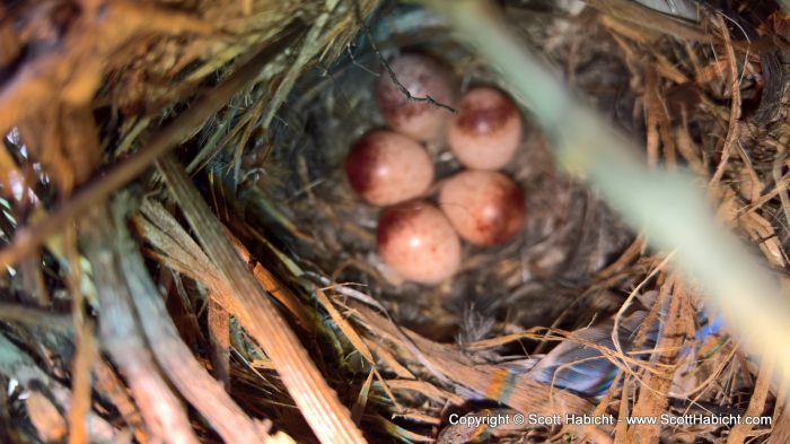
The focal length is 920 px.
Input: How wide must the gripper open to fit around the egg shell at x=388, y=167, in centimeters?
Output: 1.3 cm.
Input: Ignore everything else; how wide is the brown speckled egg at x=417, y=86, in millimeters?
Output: 14 mm.
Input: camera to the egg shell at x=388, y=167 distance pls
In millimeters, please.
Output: 164 mm.
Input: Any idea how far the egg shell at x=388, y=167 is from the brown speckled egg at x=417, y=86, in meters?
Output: 0.015 m.
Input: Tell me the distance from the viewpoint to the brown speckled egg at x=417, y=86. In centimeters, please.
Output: 16.5 cm.
